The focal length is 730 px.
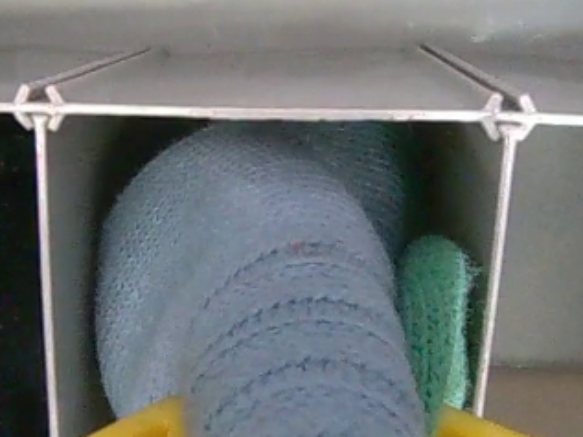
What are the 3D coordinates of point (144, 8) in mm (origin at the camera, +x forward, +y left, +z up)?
(162, 34, 48)

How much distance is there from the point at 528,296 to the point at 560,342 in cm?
1.5

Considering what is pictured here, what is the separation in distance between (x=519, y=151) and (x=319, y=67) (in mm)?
61

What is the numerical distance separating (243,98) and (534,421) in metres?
0.114

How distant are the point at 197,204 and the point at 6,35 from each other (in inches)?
3.82

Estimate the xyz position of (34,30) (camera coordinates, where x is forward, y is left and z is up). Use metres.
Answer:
(0.164, 0.060, 0.044)

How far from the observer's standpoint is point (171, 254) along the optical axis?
9.6cm

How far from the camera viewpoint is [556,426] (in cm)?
16.8

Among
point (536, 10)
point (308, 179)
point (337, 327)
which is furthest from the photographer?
point (536, 10)

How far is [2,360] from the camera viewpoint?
10.9 cm

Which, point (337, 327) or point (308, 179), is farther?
point (308, 179)

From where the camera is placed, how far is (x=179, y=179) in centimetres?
10.1

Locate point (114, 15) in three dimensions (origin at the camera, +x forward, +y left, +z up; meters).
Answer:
(0.163, 0.041, 0.047)

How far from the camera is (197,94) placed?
10.1 cm

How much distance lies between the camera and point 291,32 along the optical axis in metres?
0.164

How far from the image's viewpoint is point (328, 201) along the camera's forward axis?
90mm

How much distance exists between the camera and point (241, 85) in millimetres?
110

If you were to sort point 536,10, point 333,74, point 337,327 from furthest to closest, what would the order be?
1. point 536,10
2. point 333,74
3. point 337,327

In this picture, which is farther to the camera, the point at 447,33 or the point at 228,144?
the point at 447,33

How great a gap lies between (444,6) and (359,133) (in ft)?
0.223

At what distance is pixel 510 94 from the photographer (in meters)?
0.099

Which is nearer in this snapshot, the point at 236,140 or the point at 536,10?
the point at 236,140

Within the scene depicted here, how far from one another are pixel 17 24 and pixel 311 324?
0.127 m
